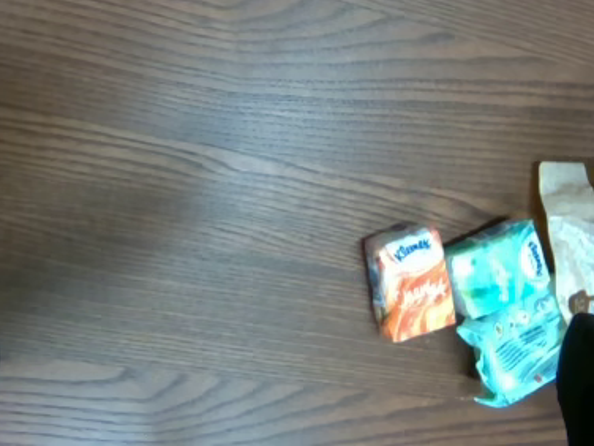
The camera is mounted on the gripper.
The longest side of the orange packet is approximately 78 millimeters.
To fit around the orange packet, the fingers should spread 55 millimeters.
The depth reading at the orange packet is 361 millimeters.
